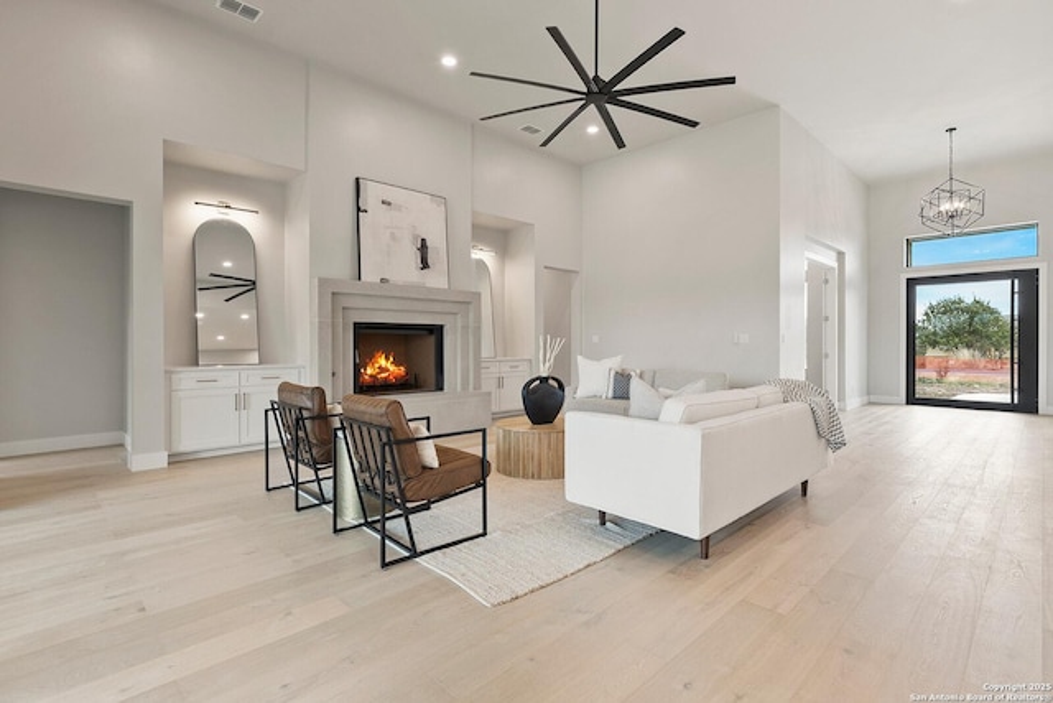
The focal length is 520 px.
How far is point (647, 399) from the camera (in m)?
3.008
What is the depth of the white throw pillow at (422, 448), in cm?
280.9
